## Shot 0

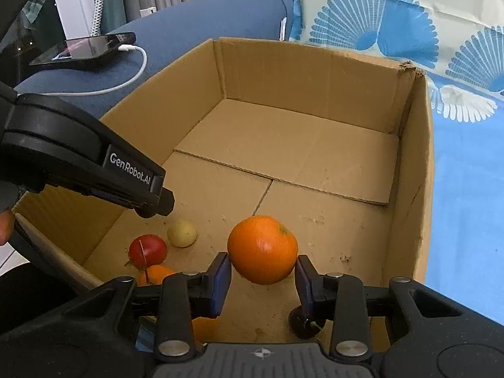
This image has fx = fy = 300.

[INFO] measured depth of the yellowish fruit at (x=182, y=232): 26 cm
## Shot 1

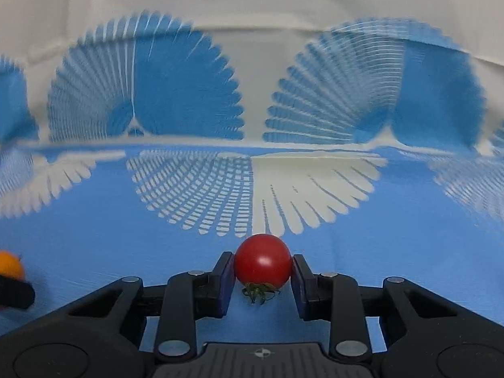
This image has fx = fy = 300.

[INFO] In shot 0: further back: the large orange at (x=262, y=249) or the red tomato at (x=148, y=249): the red tomato
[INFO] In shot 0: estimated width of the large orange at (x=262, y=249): 3 cm
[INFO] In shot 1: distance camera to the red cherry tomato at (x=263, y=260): 13 cm
